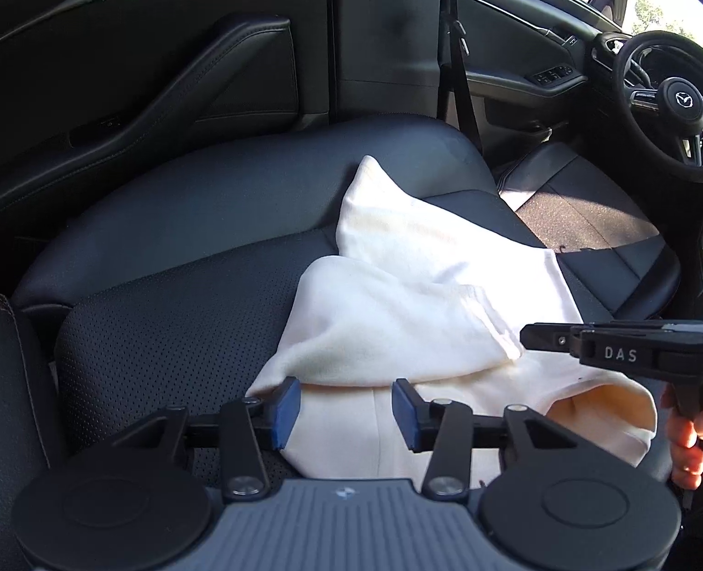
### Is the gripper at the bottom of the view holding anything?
No, its jaws are open and it isn't holding anything.

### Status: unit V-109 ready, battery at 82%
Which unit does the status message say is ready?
V-109

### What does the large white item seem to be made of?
It seems to be made of soft fabric.

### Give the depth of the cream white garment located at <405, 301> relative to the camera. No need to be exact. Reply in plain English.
Somewhere near 0.23 metres.

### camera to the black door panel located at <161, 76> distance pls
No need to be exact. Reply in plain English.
That's 0.27 metres.

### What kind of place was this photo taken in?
Inside a car

